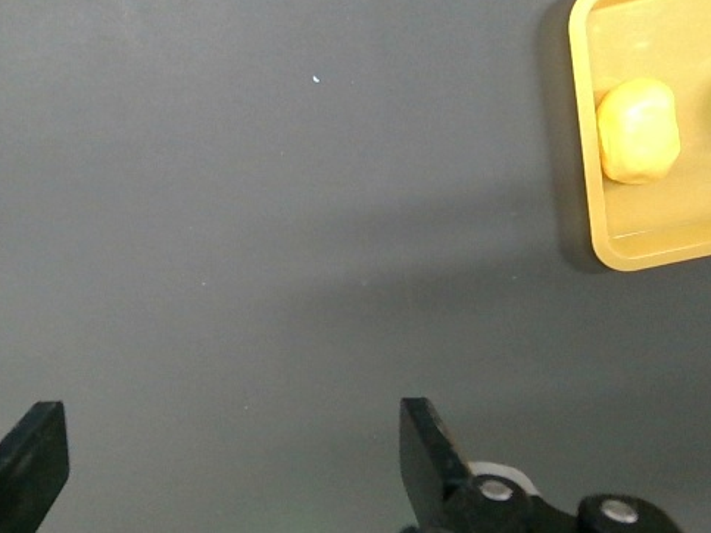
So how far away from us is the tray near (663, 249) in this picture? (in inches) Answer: 20.7 inches
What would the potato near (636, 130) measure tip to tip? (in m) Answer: 0.089 metres
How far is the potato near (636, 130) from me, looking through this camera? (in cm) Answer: 47.7 centimetres
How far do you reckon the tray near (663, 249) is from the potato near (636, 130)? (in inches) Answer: 5.0 inches
